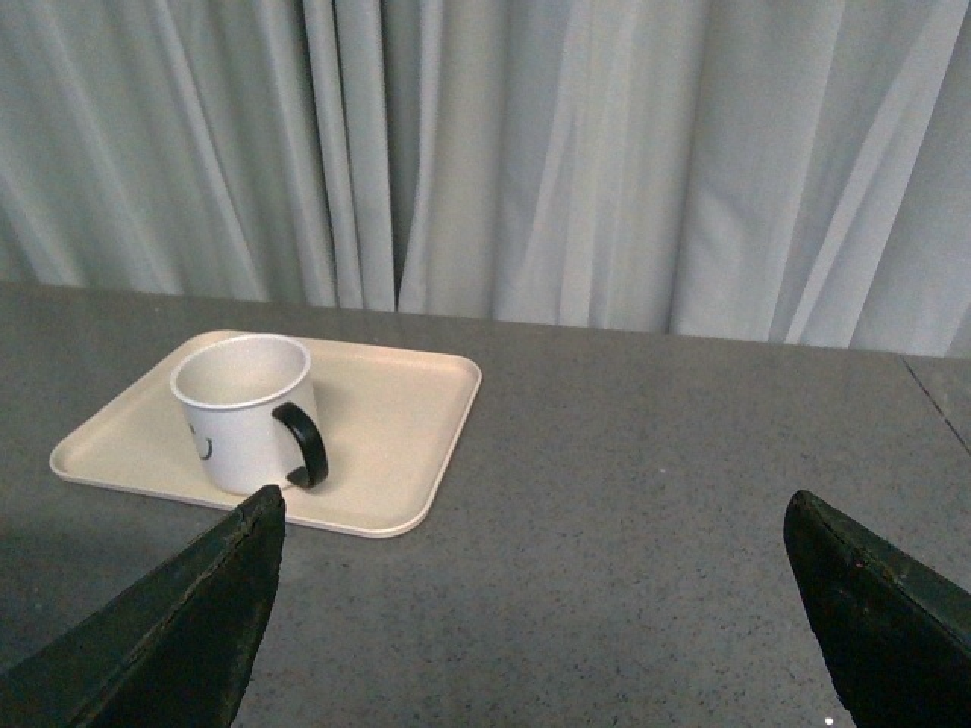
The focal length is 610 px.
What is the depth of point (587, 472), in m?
0.464
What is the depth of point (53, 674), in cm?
6.1
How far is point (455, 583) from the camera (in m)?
0.378
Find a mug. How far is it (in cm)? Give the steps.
Location: (245, 451)
Endpoints: (189, 425), (314, 404)
Span in pixels = sqrt((314 - 189)^2 + (425 - 404)^2) = 127 px
Real span ≈ 8.4 cm
Depth = focal length * real span / span in pixels = 610 * 8.4 / 127 = 40.3 cm
